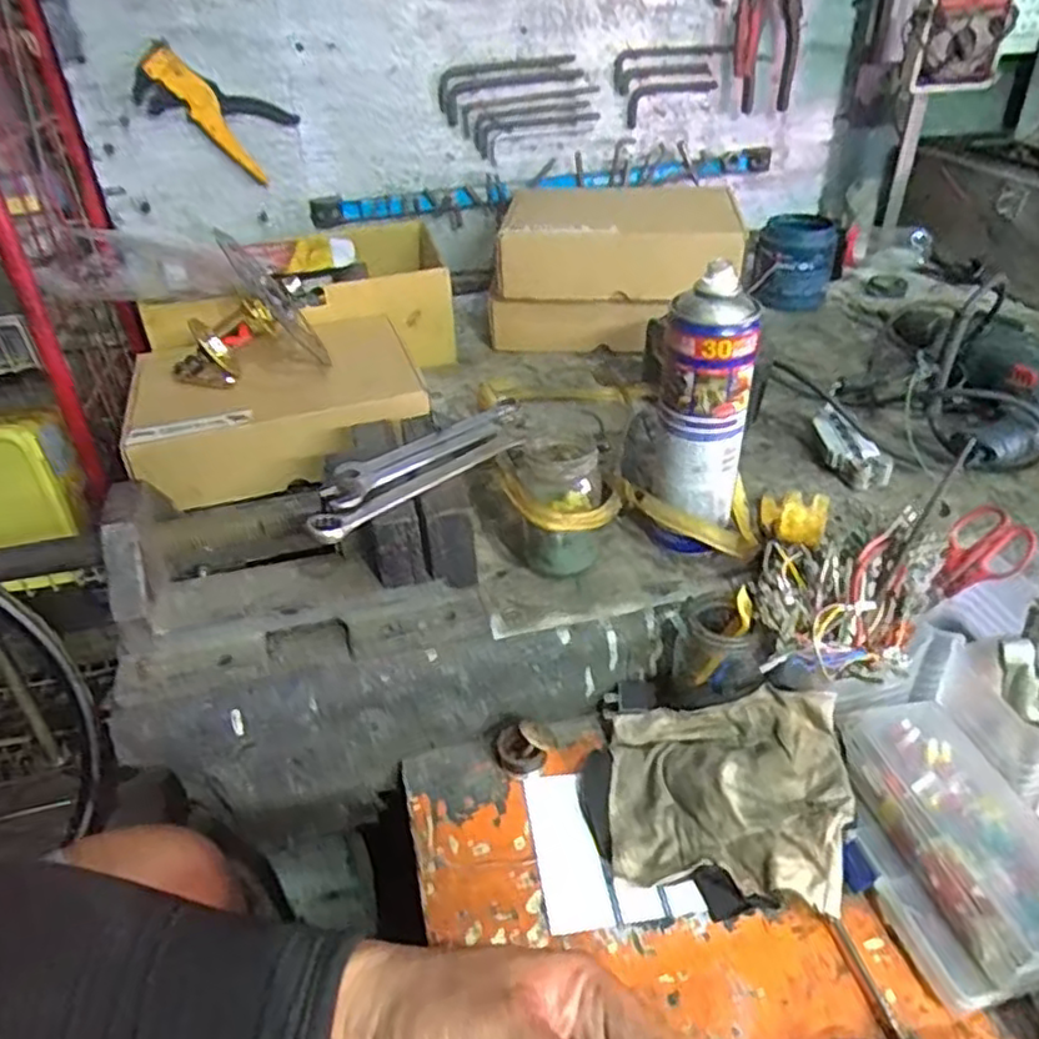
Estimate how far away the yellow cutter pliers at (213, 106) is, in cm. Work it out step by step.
Edge pixels: (149, 46), (294, 127)
Physical size parallel to the image plane ≈ 18.8 cm
Size in the image = √((294 − 149)² + (127 − 46)²) = 166 px
Focal length ≈ 780 px
Depth = focal length × physical size ÷ size in the image = 780 × 18.8 ÷ 166 = 88.3 cm
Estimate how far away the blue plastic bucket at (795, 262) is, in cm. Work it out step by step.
Edge pixels: (795, 213), (795, 311)
Physical size parallel to the image plane ≈ 13.0 cm
Size in the image = 311 − 213 = 98 px
Depth = focal length × physical size ÷ size in the image = 780 × 13.0 ÷ 98 = 103.5 cm
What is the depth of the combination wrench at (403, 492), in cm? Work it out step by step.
Edge pixels: (311, 534), (522, 442)
Physical size parallel to the image plane ≈ 16.3 cm
Size in the image = √((522 − 311)² + (534 − 442)²) = 230 px
Depth = focal length × physical size ÷ size in the image = 780 × 16.3 ÷ 230 = 55.3 cm
